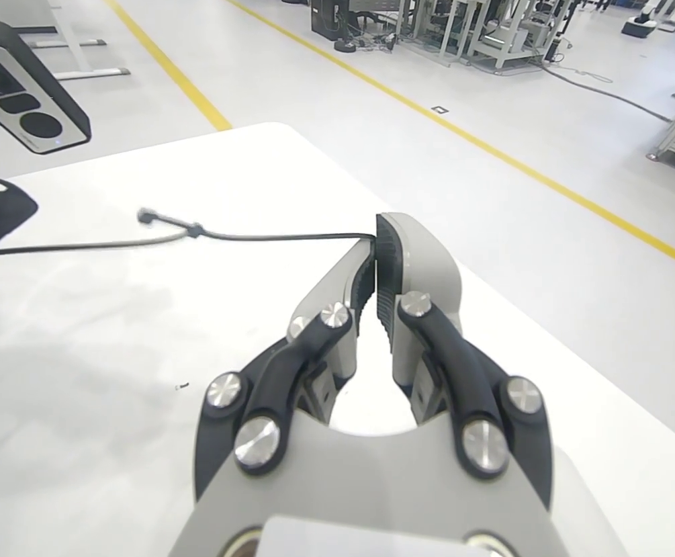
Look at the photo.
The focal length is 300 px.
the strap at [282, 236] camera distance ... 48 cm
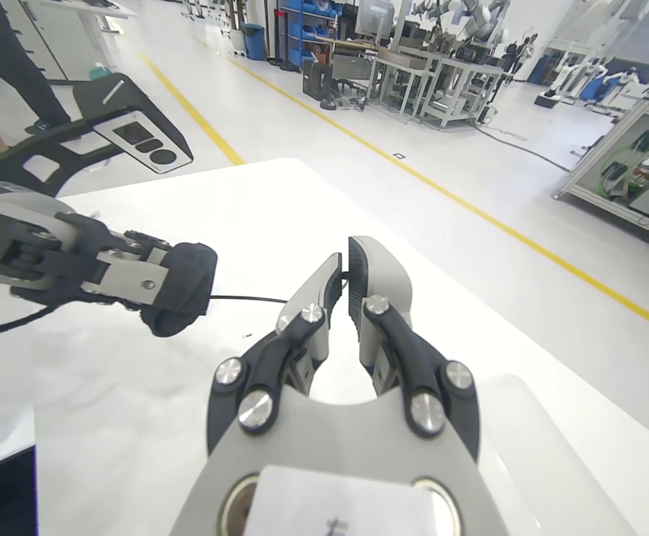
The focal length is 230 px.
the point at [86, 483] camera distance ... 21 cm
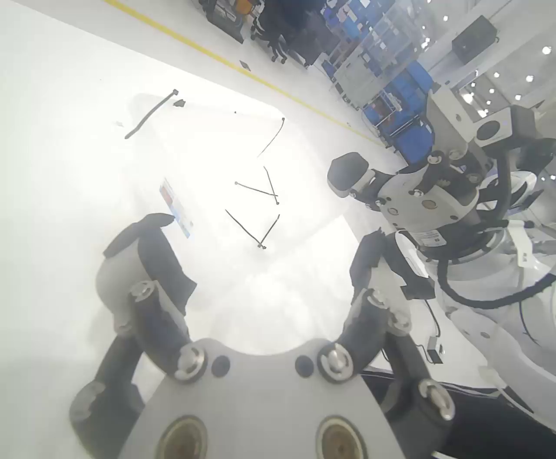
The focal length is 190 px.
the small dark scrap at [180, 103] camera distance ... 36 cm
